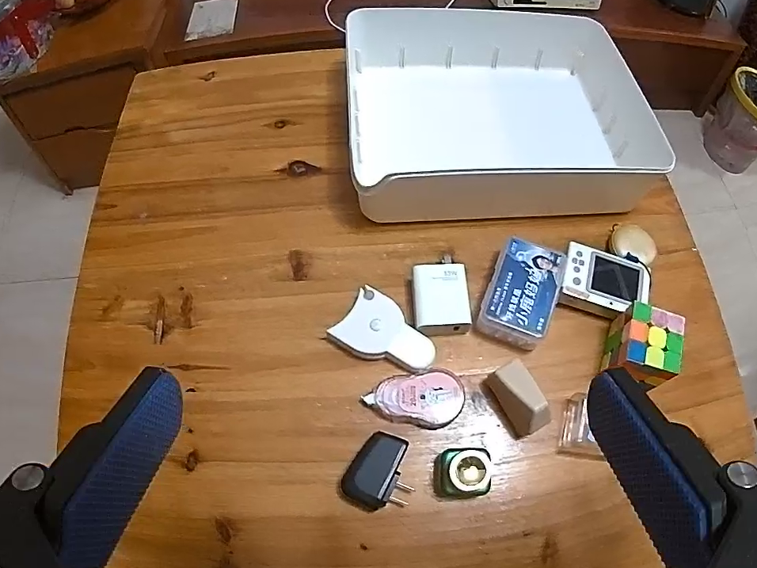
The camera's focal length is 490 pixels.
Would you mind estimating how wide the white charger near <443, 305> is in centimetres? Roughly is fine. Just the number. 4
How long is the pink tape dispenser please in centimetres? Roughly is fine. Just the number. 7
